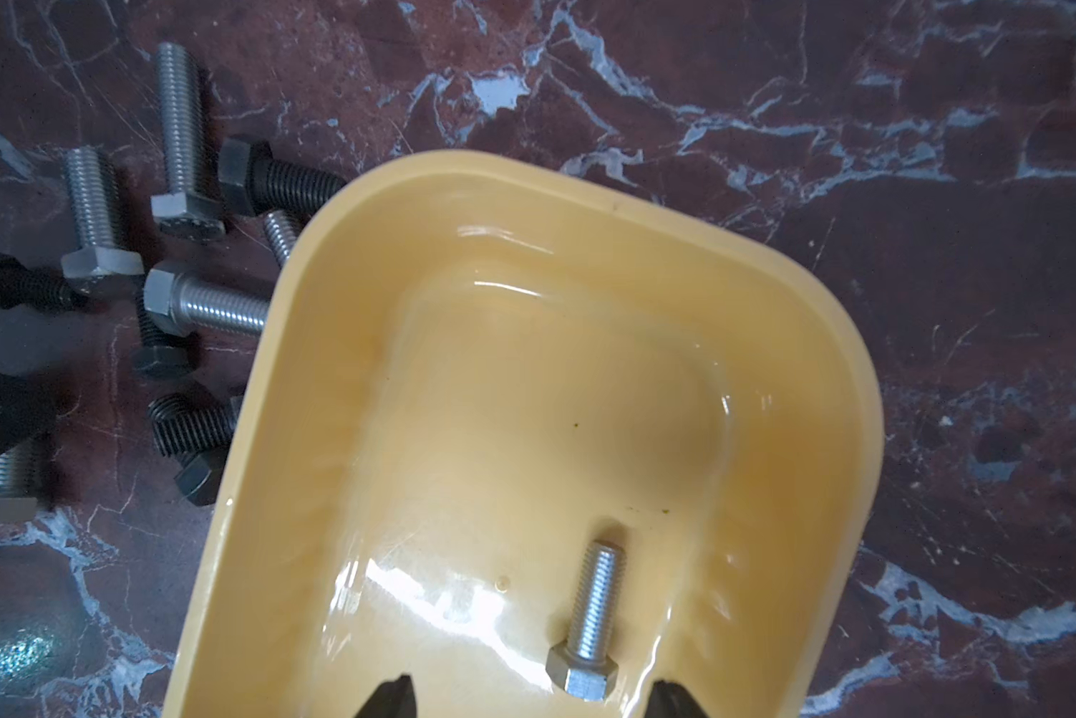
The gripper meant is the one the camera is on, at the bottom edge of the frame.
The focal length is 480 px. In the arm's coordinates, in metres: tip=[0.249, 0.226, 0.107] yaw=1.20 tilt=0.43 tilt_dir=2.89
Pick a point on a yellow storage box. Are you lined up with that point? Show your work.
Yellow storage box: at (242, 515)
Going straight down, the gripper lands at: (541, 553)
Offset right in the image ≈ -0.083 m
Offset up in the image ≈ 0.025 m
Image right, in the arm's axes = (cos(yaw), sin(yaw)) = (cos(1.20), sin(1.20)) = (0.362, 0.932)
Image up, in the arm's axes = (-sin(yaw), cos(yaw)) = (-0.932, 0.362)
Move = offset right · image right + offset up · image up = -0.083 · (0.362, 0.932) + 0.025 · (-0.932, 0.362) = (-0.053, -0.068) m
Target = tip + move = (0.249, 0.226) + (-0.053, -0.068) = (0.196, 0.158) m
Length of the move = √((-0.053)² + (-0.068)²) = 0.086 m
Lined up (within 0.02 m)? 0.086 ≥ 0.02, so no
